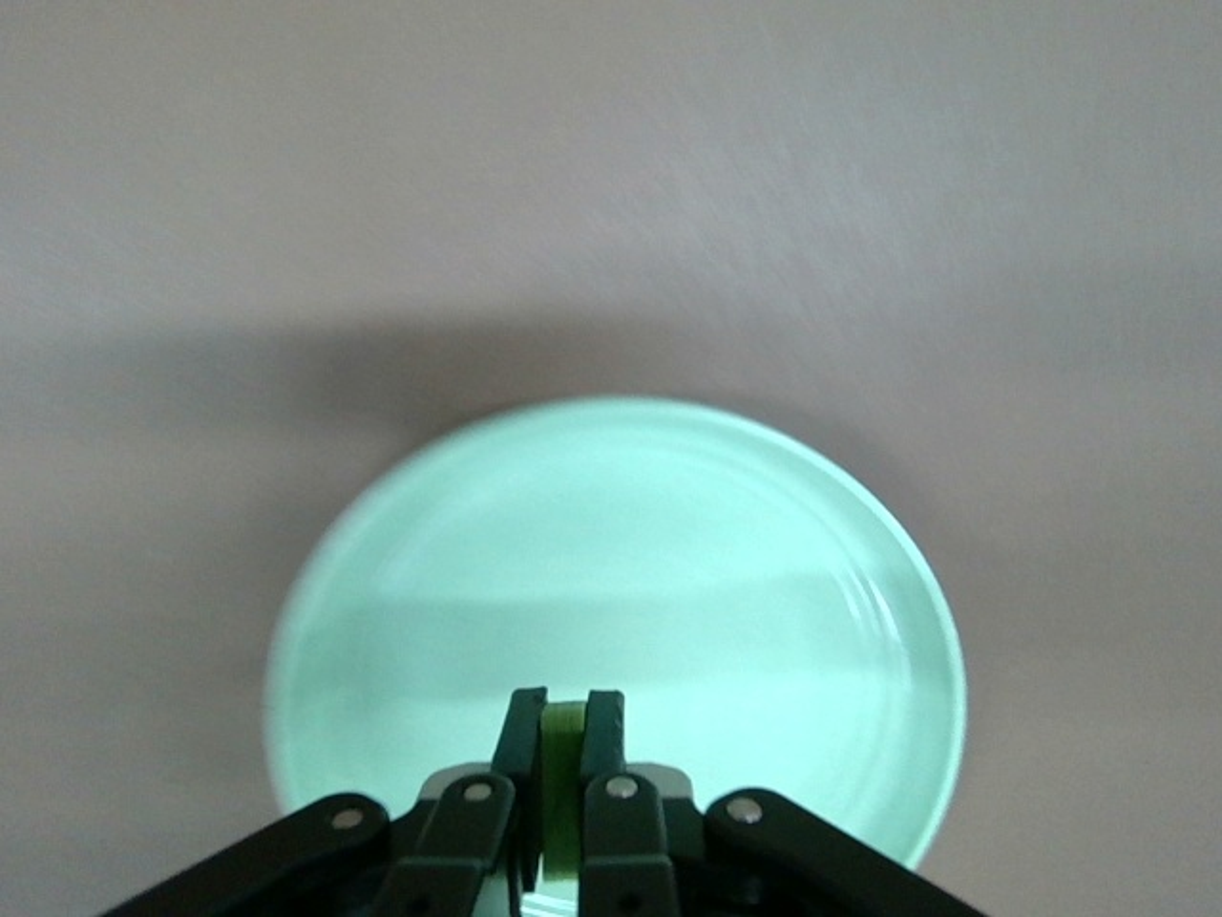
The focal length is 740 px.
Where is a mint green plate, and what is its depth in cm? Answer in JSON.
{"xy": [663, 553], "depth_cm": 21.8}
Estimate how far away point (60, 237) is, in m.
0.201
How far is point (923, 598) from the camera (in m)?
0.206
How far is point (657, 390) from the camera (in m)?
0.213
